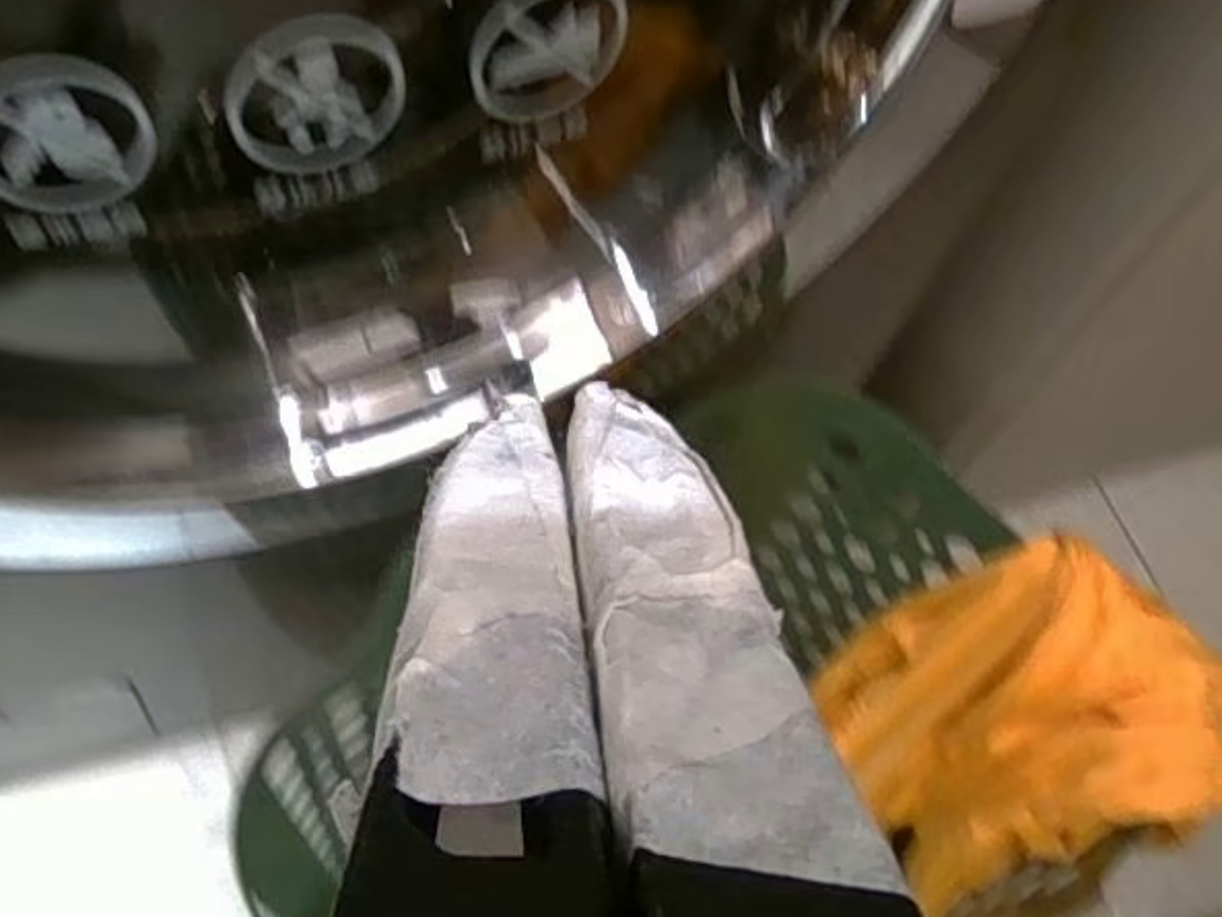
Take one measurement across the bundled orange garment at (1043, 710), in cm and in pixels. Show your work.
True size ≈ 13.0 cm
Edges: (979, 569), (1104, 841)
Apparent size = √((1104 − 979)² + (841 − 569)²) = 299 px
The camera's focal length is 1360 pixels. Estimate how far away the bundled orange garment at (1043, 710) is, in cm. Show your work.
Distance = focal length × true size ÷ apparent size = 1360 × 13.0 ÷ 299 = 59.1 cm
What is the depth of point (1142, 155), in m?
0.605
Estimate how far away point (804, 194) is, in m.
0.532
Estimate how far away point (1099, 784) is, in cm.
57.9
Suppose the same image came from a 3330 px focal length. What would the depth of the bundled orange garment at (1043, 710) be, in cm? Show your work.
Distance = focal length × true size ÷ apparent size = 3330 × 13.0 ÷ 299 = 144.8 cm
